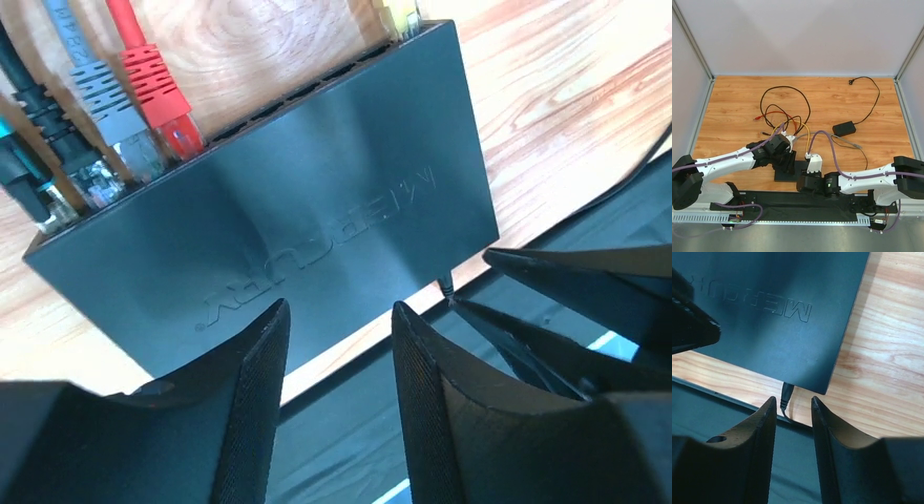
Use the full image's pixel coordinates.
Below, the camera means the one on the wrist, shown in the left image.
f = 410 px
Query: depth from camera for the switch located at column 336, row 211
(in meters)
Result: ~0.154 m.
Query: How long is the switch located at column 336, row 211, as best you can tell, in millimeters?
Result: ~157 mm.
